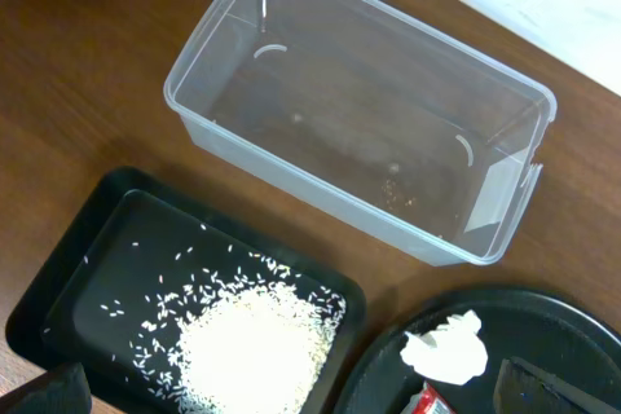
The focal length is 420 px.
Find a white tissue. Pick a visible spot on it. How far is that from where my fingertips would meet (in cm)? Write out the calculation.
Where the fingertips would meet: pixel (292, 383), depth ≈ 9.5 cm
White tissue: pixel (445, 353), depth ≈ 38.0 cm
Forward = object depth - fingertip depth = 38.0 - 9.5 = 28.5 cm
Right of the fingertips ≈ 13.6 cm
Down from the fingertips ≈ 7.5 cm
Straight-line distance = √(forward² + right² + down²) = √(28.5² + 13.6² + 7.5²) = 32.5 cm
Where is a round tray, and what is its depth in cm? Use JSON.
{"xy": [537, 329], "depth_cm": 43.2}
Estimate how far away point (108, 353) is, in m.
0.386
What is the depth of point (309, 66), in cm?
47.4
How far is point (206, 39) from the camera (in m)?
0.371
